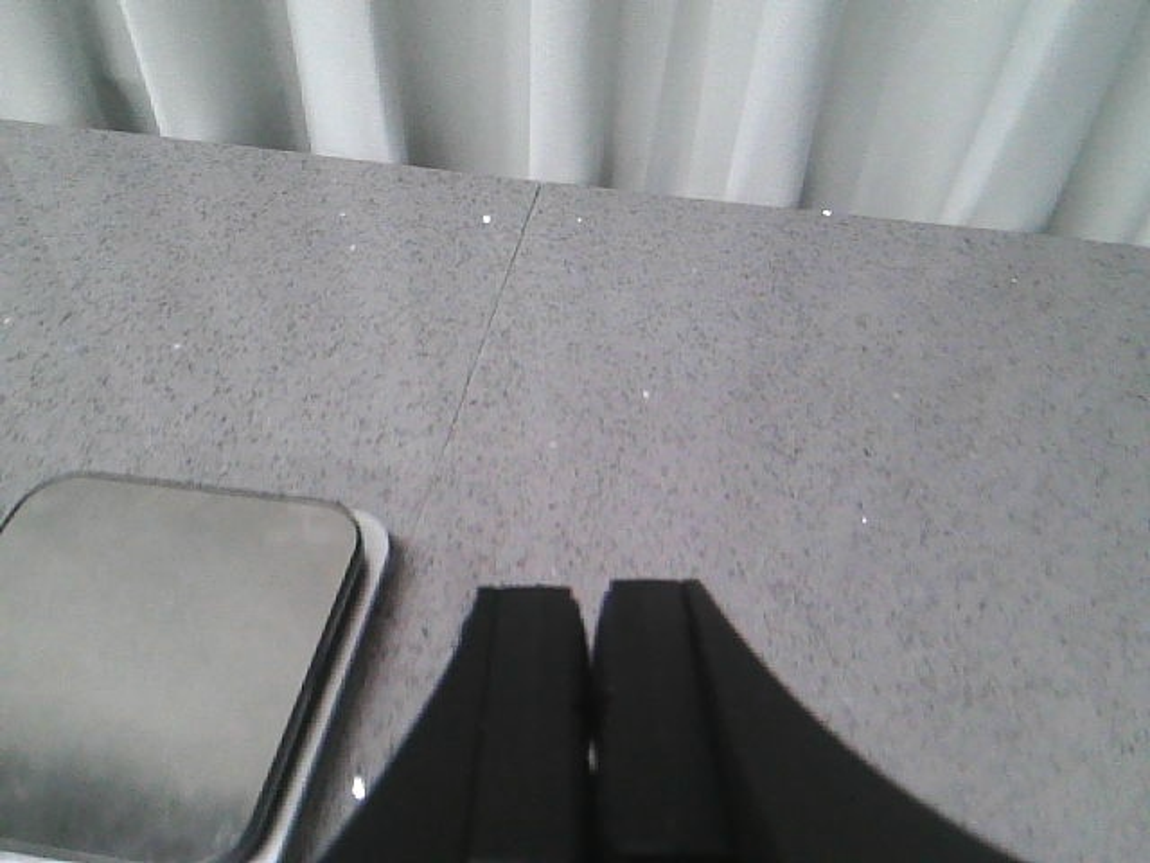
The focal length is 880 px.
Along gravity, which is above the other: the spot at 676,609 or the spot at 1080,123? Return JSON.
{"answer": "spot at 676,609"}

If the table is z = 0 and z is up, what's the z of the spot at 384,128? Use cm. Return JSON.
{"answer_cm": 2.7}

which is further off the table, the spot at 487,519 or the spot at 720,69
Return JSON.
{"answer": "spot at 720,69"}

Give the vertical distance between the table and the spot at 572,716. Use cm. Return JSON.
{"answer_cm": 23.5}

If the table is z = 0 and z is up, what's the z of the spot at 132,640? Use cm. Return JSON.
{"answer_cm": 3.6}

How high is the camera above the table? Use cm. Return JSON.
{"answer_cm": 31.5}

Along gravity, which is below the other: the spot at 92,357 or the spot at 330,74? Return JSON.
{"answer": "spot at 92,357"}

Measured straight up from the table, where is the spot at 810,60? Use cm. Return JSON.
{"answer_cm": 9.2}

